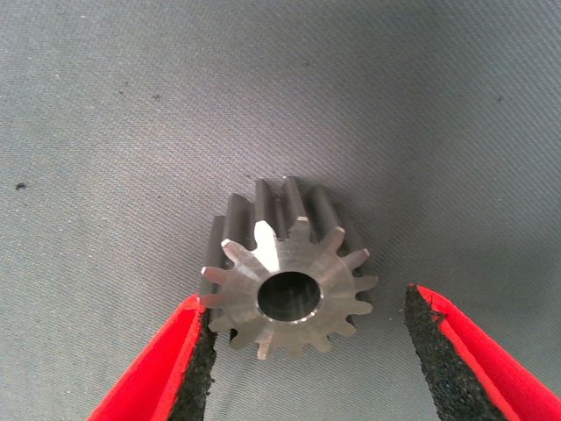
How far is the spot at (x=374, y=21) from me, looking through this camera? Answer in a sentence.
Measured from the camera, the spot at (x=374, y=21) is 7.8 cm away.

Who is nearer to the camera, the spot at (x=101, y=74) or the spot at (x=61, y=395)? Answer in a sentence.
Between the spot at (x=101, y=74) and the spot at (x=61, y=395), the lens is nearest to the spot at (x=101, y=74).

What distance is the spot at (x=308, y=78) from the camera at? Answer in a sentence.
The depth at the spot at (x=308, y=78) is 8.2 cm.

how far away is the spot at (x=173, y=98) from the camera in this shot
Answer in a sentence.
The camera is separated from the spot at (x=173, y=98) by 8.2 cm.

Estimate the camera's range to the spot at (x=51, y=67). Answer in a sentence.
The camera sees the spot at (x=51, y=67) at a depth of 7.7 cm.

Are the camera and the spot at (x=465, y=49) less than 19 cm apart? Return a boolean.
True

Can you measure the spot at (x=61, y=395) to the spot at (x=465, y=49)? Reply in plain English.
Straight-line distance, the spot at (x=61, y=395) to the spot at (x=465, y=49): 17.0 cm.

